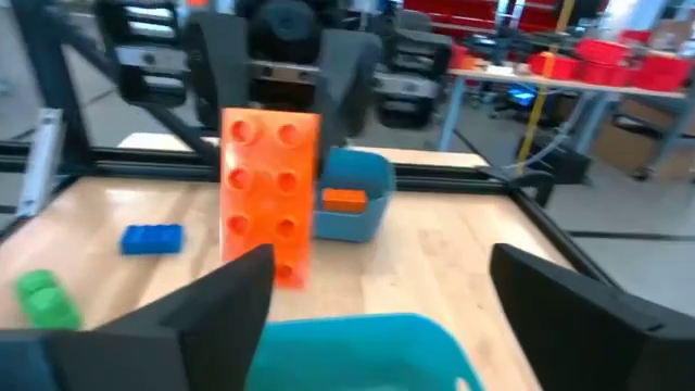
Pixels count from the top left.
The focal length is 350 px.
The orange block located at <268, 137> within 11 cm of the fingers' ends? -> Yes.
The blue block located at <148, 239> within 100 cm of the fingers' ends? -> Yes.
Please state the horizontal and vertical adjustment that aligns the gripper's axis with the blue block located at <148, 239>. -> Left: 24.8 cm / down: 13.5 cm.
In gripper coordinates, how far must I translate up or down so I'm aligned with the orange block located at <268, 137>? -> Up: 3.2 cm.
